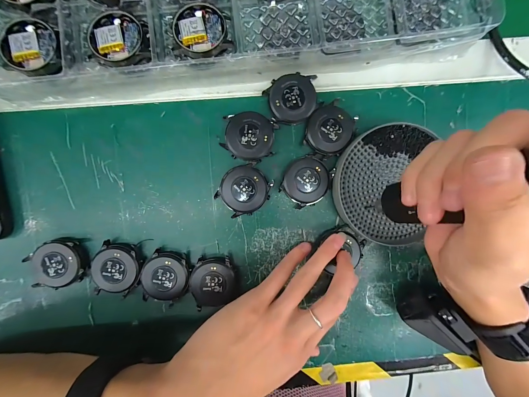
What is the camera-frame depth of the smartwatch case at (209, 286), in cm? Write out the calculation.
Edge pixels: (212, 256), (212, 306)
Actual size across the line of sight: about 4.9 cm
Size in pixels = 306 - 256 = 50 px
Focal length: about 230 px
Distance from the camera = focal length * actual size / size in pixels = 230 * 4.9 / 50 = 22.5 cm
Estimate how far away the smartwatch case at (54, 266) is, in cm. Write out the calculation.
Edge pixels: (22, 261), (88, 261)
Actual size across the line of sight: about 6.2 cm
Size in pixels = 88 - 22 = 66 px
Distance from the camera = focal length * actual size / size in pixels = 230 * 6.2 / 66 = 21.6 cm
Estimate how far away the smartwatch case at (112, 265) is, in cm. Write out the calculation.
Edge pixels: (124, 242), (124, 297)
Actual size across the line of sight: about 5.2 cm
Size in pixels = 297 - 242 = 55 px
Distance from the camera = focal length * actual size / size in pixels = 230 * 5.2 / 55 = 21.7 cm
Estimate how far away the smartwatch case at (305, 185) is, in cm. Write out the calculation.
Edge pixels: (287, 196), (324, 165)
Actual size across the line of sight: about 4.7 cm
Size in pixels = sqrt((324 - 287)^2 + (196 - 165)^2) = 48 px
Distance from the camera = focal length * actual size / size in pixels = 230 * 4.7 / 48 = 22.5 cm
